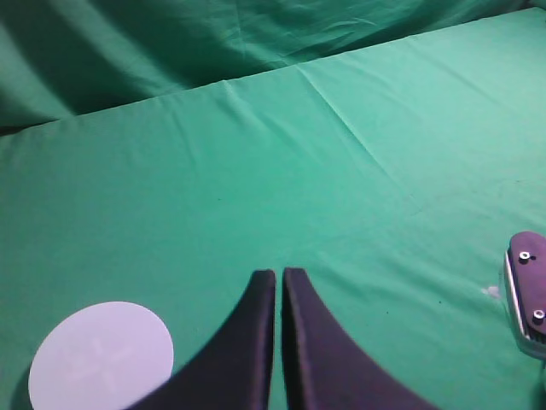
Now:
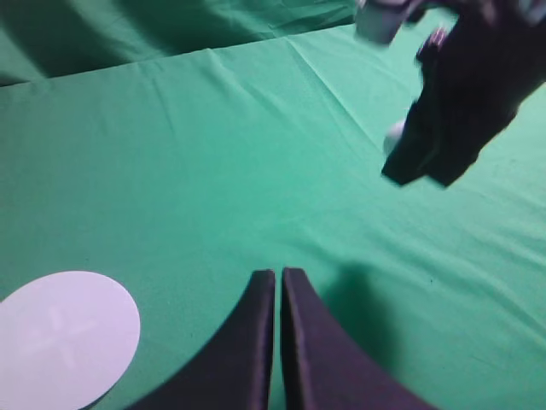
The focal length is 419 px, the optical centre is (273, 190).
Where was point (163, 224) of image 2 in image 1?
[188, 253]
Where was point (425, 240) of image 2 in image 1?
[433, 262]
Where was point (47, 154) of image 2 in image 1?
[80, 189]
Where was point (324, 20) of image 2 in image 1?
[332, 45]
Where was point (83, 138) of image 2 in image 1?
[112, 173]
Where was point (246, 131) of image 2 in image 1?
[262, 160]
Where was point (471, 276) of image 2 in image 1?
[477, 296]
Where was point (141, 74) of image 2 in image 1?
[162, 108]
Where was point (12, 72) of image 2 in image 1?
[42, 111]
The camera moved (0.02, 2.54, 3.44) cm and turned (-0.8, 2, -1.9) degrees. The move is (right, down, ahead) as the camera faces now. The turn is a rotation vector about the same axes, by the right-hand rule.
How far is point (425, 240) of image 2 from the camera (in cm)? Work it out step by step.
Same point in image 1: (433, 262)
Lens distortion: small
With the camera's turn undone = (433, 262) rotated by (0.8, -2, 1.9) degrees = (414, 260)
Disparity in y = 260 − 240 = 20 px
Pixels from centre = 260 − 190 = 70 px
Depth = (focal length × move down − pixels from centre × move ahead) ÷ disparity = (419 × 2.54 − 70 × 3.44) ÷ 20 = (1064.26 − 240.8) ÷ 20 = 823.46 ÷ 20 = 41.2 cm
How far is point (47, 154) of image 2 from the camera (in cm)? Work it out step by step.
Same point in image 1: (80, 189)
Lens distortion: small
With the camera's turn undone = (80, 189) rotated by (0.8, -2, 1.9) degrees = (62, 176)
Disparity in y = 176 − 154 = 22 px
Pixels from centre = 176 − 190 = -14 px
Depth = (focal length × move down − pixels from centre × move ahead) ÷ disparity = (419 × 2.54 − (-14) × 3.44) ÷ 22 = (1064.26 − (-48.16)) ÷ 22 = 1112.42 ÷ 22 = 50.6 cm
